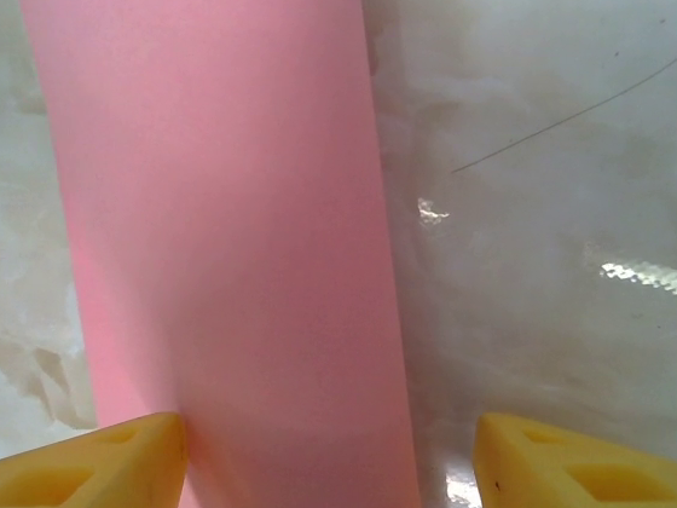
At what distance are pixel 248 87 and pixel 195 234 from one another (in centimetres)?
3.1

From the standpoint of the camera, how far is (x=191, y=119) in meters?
0.096

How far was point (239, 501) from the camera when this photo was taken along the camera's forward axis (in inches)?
3.97

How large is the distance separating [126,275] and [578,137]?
0.096 metres

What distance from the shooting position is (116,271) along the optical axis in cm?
10.7

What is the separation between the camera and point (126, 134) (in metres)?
0.101

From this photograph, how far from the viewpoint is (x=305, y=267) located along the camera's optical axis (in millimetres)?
95

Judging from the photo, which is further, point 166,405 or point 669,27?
point 166,405

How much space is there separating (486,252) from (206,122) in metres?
0.061

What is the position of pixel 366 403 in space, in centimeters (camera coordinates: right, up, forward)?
(0.6, -3.0, 9.6)

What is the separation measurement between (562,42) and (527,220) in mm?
31

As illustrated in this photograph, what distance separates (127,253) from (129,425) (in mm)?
39

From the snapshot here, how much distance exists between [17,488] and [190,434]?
0.126 feet

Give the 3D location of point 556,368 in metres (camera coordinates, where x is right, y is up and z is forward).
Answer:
(0.041, -0.022, 0.090)

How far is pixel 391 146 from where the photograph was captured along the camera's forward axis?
0.308ft

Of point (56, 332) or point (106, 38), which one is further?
point (56, 332)

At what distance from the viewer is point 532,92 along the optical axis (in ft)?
0.281

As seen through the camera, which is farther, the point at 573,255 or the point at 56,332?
the point at 56,332

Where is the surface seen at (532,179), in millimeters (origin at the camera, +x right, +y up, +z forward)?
(35, 14, 87)

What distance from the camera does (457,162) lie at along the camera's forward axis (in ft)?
0.298

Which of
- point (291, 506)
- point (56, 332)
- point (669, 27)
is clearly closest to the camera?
point (669, 27)

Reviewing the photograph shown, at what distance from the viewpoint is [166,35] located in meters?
0.096

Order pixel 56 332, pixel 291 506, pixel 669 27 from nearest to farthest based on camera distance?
pixel 669 27 → pixel 291 506 → pixel 56 332
